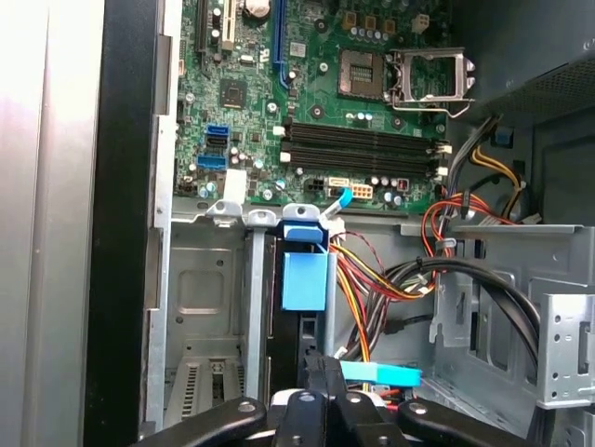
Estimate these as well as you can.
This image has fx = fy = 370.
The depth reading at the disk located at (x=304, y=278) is 166 mm.
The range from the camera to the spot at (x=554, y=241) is 224 mm.
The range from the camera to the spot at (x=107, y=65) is 133 mm.
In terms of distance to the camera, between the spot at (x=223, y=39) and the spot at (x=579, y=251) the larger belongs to the spot at (x=223, y=39).
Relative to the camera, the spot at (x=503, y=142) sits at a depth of 361 mm.
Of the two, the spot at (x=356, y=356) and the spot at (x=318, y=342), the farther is the spot at (x=356, y=356).
